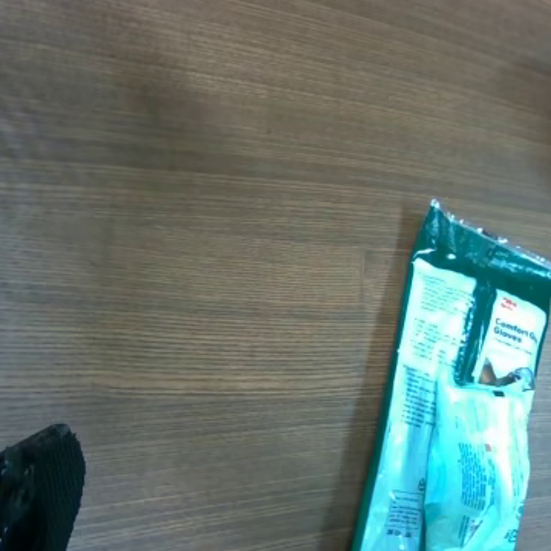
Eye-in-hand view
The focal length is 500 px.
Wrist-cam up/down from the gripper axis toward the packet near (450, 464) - down
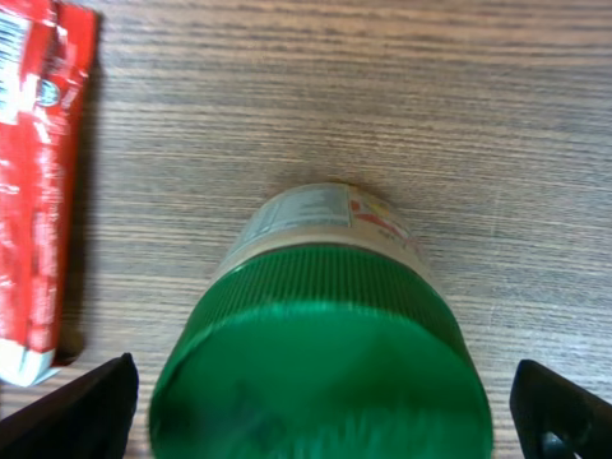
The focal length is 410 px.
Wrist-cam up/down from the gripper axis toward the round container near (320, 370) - up
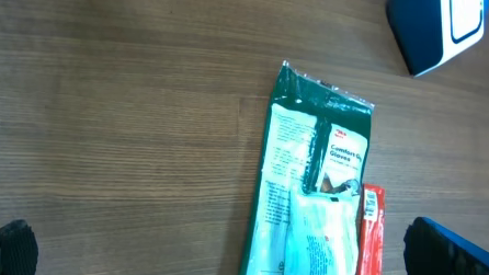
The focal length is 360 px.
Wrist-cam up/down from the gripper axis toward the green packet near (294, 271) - down
